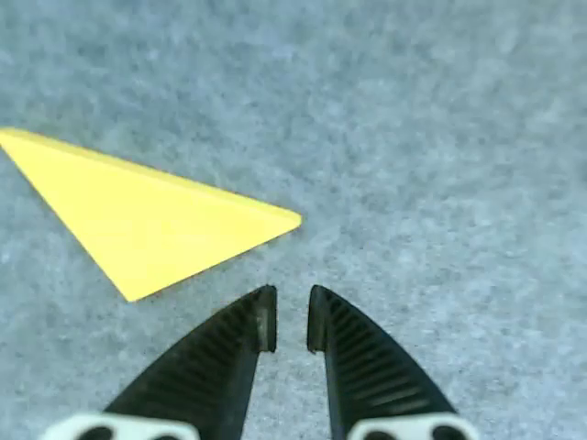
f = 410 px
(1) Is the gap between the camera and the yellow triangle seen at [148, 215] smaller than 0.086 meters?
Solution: Nope
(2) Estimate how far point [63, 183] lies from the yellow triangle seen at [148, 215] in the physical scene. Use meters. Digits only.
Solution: 0.029
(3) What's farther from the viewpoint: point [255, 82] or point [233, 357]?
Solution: point [255, 82]
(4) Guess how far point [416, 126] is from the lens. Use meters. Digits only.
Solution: 0.126
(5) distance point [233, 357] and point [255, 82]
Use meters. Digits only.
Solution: 0.078
